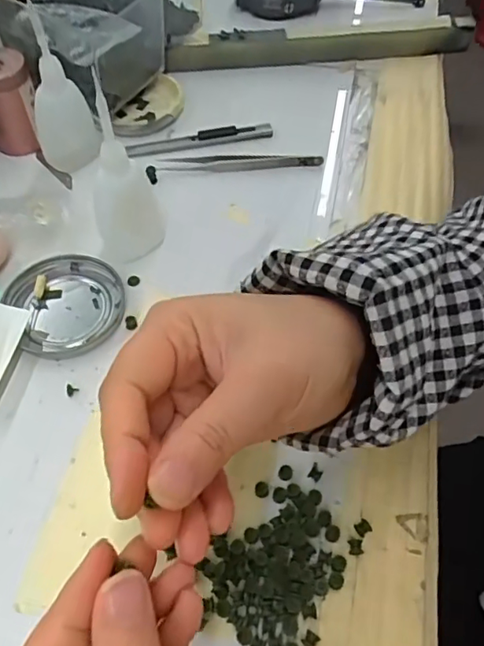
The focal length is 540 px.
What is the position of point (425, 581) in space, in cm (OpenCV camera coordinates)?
(9.0, 12.7, 26.3)

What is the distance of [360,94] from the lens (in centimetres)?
50.3

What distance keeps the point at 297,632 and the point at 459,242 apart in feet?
0.695

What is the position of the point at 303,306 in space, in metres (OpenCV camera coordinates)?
(0.024, -0.006, 0.221)

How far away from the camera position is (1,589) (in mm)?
261

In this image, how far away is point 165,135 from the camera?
0.466 m

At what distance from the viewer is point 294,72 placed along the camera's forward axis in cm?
53.2

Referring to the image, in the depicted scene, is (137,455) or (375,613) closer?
(137,455)

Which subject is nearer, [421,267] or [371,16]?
[421,267]

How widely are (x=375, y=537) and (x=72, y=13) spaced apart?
1.584 ft

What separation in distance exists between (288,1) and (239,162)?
0.231 meters

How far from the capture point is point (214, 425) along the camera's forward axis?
6.91 inches

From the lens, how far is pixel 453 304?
0.252 metres

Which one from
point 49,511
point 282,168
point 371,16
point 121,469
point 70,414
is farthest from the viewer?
point 371,16

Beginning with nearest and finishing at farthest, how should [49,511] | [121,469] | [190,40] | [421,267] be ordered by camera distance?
[121,469]
[421,267]
[49,511]
[190,40]

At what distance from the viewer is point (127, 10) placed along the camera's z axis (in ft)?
1.551

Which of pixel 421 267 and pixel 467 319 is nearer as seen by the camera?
pixel 421 267

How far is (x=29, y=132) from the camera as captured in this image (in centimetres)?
44.4

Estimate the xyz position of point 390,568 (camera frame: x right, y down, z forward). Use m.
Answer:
(0.074, 0.123, 0.267)

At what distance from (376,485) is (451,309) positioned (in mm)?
106

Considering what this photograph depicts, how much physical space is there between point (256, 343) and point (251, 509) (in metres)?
0.124

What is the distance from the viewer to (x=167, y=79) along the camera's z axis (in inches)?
19.64

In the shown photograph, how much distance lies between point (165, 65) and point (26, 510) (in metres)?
0.399
